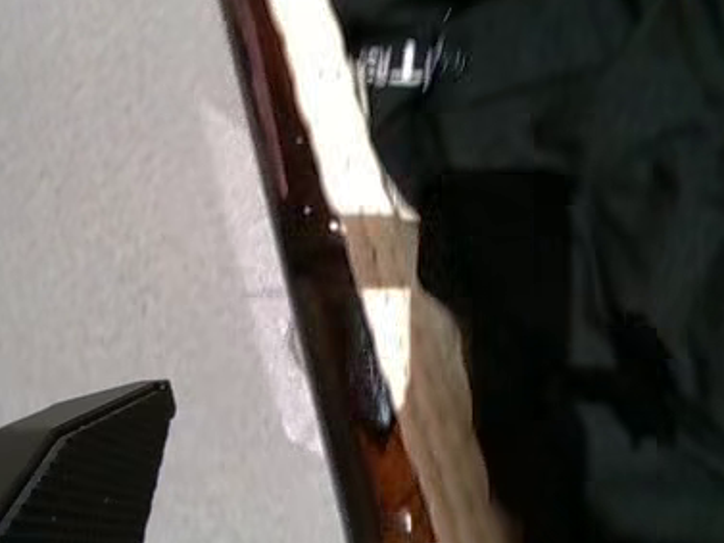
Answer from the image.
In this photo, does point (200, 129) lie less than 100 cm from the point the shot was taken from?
yes
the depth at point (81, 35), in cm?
Looks like 62.5 cm.
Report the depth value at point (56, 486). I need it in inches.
About 3.1 in from the camera.
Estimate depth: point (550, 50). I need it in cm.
Somewhere near 23.2 cm.
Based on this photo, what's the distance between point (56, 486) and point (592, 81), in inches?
That's roughly 7.9 in.
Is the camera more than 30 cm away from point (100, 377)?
yes
